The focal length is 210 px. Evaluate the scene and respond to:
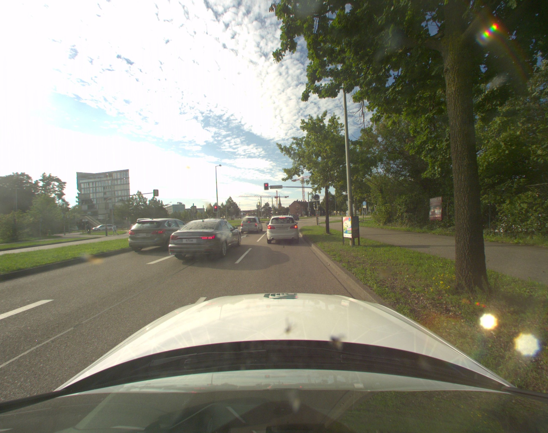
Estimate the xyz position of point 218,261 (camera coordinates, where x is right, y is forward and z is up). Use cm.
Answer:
(-204, 705, -158)

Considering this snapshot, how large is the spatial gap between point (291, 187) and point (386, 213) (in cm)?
1550

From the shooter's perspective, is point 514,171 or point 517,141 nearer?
point 517,141

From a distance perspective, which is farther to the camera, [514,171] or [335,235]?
[335,235]

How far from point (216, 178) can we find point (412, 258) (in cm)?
3053

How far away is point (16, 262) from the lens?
7052 mm

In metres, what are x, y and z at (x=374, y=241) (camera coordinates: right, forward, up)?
(4.31, 9.09, -1.16)

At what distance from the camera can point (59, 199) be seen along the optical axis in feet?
172

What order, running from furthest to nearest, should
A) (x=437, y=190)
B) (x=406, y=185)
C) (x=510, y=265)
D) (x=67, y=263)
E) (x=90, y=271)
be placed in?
(x=406, y=185), (x=437, y=190), (x=67, y=263), (x=90, y=271), (x=510, y=265)

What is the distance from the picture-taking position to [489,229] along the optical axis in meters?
7.92

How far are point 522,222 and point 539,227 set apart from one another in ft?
1.22

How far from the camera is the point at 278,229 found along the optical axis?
11147 mm

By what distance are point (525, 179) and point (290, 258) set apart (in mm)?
9081

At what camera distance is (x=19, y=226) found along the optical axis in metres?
23.5

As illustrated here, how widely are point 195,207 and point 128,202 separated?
6291 centimetres

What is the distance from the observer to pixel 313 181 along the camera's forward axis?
12430 millimetres

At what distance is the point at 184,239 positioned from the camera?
7030mm

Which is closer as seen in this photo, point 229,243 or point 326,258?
point 326,258

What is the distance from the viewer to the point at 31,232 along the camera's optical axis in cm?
2850

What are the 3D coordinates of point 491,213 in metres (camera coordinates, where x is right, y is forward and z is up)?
(9.02, 8.66, 0.08)

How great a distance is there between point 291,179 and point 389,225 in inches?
315

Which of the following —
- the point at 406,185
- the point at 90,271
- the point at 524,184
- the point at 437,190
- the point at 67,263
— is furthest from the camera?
the point at 406,185

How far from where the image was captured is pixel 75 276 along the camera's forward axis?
571cm
